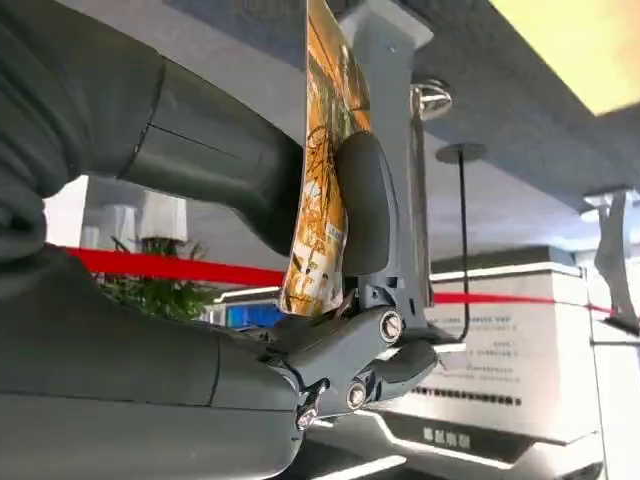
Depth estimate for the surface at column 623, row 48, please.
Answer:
35.9 cm
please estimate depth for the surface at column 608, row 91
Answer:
42.1 cm
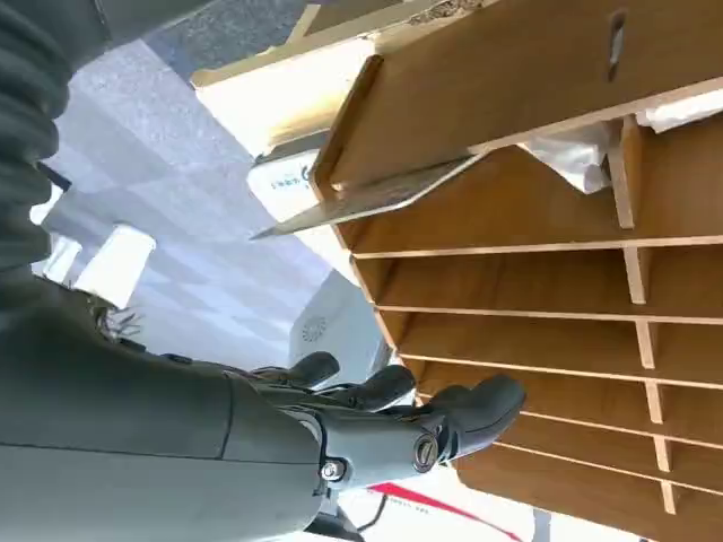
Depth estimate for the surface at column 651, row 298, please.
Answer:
14.1 cm
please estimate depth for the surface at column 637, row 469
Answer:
18.2 cm
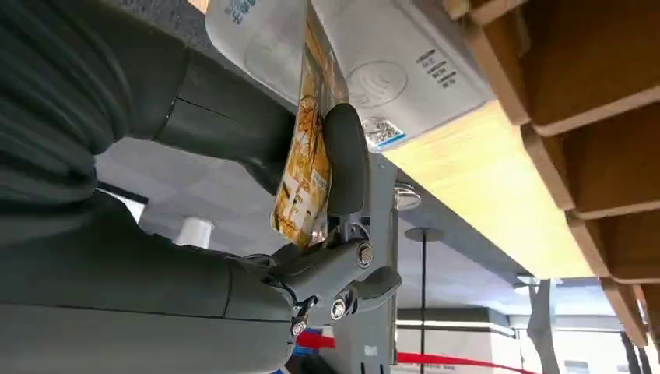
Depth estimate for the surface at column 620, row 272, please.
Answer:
9.1 cm
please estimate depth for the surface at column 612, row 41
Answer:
6.6 cm
